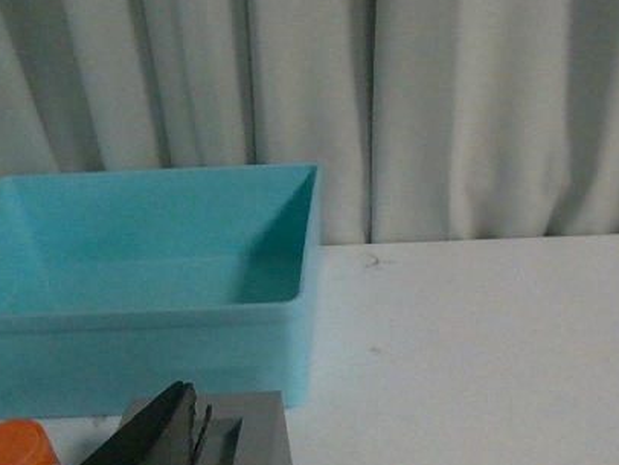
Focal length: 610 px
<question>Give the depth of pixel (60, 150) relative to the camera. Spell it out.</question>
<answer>sixty-three centimetres</answer>
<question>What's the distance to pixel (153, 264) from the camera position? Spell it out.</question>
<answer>sixty-four centimetres</answer>
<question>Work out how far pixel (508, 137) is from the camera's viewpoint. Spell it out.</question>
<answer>fifty-nine centimetres</answer>
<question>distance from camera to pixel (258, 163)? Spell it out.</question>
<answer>sixty-one centimetres</answer>
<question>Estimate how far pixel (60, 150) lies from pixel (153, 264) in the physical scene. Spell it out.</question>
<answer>fourteen centimetres</answer>
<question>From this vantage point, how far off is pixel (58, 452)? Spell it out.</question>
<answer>forty-four centimetres</answer>
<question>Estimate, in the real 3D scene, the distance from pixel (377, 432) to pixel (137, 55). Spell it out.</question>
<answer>thirty-nine centimetres</answer>
